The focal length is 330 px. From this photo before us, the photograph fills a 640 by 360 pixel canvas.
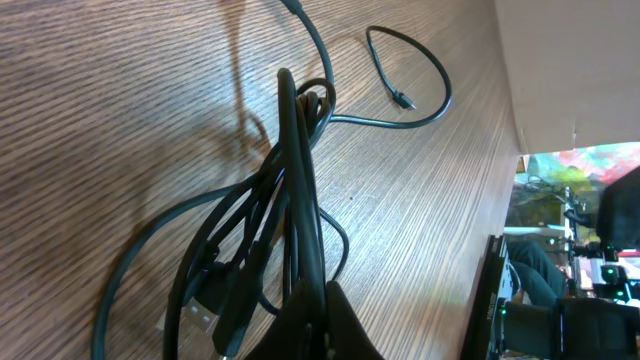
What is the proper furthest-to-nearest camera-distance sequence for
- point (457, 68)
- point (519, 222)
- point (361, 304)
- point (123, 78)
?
point (519, 222) > point (457, 68) > point (361, 304) > point (123, 78)

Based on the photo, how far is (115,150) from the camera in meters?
0.122

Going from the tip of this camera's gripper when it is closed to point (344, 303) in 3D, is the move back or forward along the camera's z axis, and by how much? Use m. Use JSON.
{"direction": "back", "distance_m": 0.019}

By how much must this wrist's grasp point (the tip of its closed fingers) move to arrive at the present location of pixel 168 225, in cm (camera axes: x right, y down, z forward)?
(-6.3, -1.5, 4.1)

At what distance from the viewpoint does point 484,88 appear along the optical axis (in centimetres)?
56.4

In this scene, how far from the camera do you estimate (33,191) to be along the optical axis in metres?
0.104

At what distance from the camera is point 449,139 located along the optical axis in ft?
1.341

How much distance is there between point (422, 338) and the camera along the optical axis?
1.044ft

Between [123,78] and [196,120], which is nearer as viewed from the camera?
[123,78]

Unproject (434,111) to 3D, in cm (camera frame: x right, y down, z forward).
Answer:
(13.2, -8.1, 37.5)

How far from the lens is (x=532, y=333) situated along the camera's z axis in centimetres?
39.8

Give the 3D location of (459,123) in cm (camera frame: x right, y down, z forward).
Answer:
(19.1, -7.9, 44.4)

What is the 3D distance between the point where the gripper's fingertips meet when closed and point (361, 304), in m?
0.160

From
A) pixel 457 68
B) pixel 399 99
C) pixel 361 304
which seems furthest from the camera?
pixel 457 68

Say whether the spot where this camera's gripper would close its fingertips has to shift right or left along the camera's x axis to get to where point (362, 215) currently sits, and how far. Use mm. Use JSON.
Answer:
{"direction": "right", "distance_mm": 33}

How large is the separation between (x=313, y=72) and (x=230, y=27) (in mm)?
64

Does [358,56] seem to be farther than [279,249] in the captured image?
Yes

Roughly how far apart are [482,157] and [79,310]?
547 millimetres

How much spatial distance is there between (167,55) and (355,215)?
0.520 feet

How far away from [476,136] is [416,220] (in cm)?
26.2

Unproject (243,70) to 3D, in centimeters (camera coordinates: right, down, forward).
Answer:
(-4.1, -5.8, 17.1)

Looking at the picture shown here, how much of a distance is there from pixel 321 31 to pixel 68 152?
0.557 feet

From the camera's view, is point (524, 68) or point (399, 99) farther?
point (524, 68)

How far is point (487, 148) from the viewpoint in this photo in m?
0.552

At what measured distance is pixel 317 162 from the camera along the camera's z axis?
0.212 metres

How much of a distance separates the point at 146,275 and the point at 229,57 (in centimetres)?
10.9

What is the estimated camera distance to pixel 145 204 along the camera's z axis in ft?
0.425
